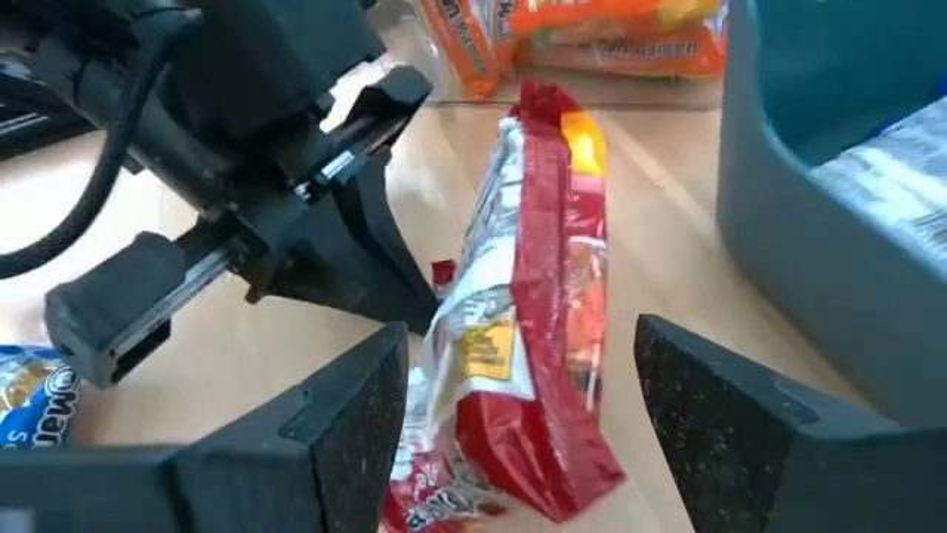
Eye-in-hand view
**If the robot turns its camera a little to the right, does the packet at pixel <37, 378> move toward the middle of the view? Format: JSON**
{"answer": "no"}

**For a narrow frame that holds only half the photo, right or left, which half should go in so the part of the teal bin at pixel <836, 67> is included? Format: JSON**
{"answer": "right"}

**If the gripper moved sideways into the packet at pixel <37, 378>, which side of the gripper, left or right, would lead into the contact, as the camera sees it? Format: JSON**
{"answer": "left"}

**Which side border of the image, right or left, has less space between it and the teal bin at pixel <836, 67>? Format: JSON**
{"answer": "right"}

